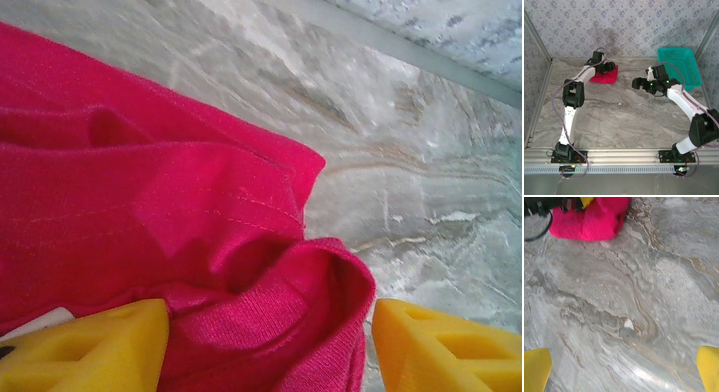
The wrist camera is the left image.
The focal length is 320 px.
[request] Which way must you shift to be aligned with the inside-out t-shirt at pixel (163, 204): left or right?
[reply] Left
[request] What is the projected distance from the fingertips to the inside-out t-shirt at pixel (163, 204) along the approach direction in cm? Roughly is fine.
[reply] 2 centimeters
